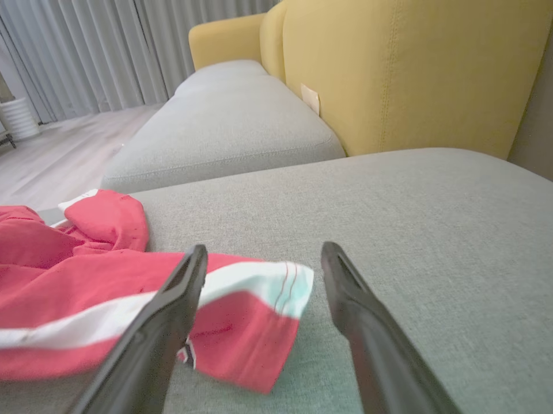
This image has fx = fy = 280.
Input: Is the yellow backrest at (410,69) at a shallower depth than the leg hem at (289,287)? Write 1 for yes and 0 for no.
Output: 0
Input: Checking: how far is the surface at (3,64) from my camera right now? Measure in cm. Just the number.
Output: 283.4
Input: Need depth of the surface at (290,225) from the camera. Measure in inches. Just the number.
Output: 10.8
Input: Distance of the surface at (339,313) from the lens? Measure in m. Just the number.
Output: 0.083
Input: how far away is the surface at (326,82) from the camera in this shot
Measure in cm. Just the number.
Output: 78.1
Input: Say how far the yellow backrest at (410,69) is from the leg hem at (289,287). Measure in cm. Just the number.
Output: 48.3
